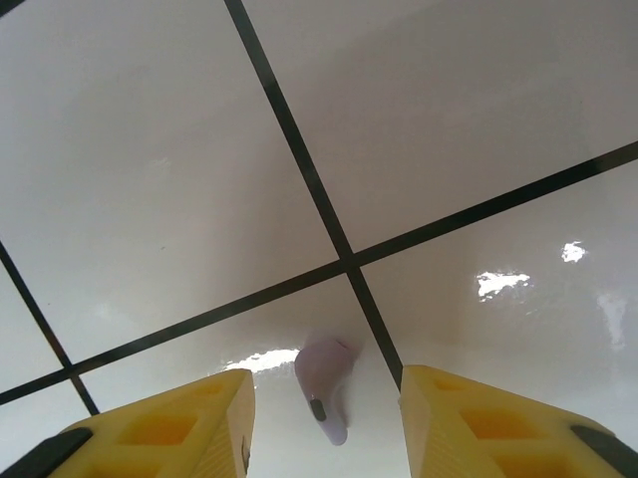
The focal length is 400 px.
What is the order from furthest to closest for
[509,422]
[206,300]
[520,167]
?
[206,300] → [520,167] → [509,422]

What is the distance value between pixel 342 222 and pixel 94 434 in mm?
69

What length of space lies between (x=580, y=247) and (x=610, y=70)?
1.59 inches

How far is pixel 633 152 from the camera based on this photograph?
0.089 metres

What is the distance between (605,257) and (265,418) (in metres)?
0.103

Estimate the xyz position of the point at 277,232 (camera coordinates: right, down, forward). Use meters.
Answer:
(-0.011, -0.003, 0.106)

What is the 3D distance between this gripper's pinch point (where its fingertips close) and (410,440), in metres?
0.021

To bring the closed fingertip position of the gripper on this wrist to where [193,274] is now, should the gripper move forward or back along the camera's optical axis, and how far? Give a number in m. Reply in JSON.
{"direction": "forward", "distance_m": 0.020}

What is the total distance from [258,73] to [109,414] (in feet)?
0.268

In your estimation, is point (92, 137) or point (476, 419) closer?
point (476, 419)

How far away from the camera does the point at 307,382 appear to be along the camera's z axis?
0.371ft

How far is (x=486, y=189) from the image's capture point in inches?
3.76

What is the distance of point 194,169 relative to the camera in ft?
0.349

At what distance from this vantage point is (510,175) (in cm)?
9.4

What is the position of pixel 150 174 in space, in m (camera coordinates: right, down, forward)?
(-0.047, -0.019, 0.109)

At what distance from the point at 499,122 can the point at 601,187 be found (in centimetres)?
2.8

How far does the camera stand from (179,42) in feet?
0.326

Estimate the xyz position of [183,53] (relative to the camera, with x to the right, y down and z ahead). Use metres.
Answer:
(-0.034, -0.049, 0.100)

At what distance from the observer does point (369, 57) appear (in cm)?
9.3

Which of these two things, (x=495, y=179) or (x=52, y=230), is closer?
(x=495, y=179)

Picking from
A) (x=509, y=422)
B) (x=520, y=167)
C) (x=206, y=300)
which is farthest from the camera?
(x=206, y=300)

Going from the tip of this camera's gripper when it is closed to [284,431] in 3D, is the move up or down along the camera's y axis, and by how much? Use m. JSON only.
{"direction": "down", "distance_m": 0.024}

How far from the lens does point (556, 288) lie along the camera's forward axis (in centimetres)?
9.8

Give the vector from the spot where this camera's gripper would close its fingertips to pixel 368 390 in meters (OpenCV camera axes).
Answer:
(0.012, 0.008, 0.019)

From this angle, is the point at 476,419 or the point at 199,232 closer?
the point at 476,419

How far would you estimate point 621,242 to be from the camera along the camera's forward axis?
93 mm

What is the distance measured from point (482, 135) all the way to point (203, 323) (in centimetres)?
9.1
